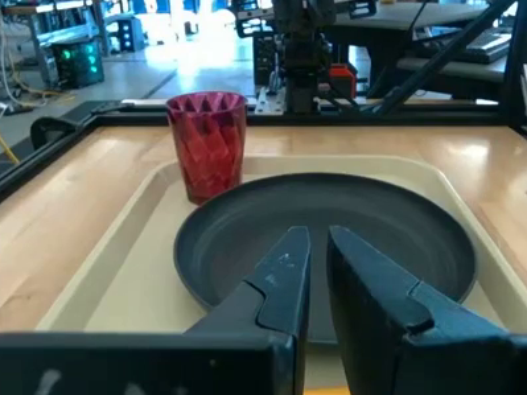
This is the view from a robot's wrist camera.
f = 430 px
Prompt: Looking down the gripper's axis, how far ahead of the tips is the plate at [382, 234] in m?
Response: Looks like 0.267 m.

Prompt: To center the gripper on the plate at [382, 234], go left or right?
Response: Right, that's it.

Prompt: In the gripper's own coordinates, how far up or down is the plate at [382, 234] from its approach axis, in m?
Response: It's 0.133 m down.

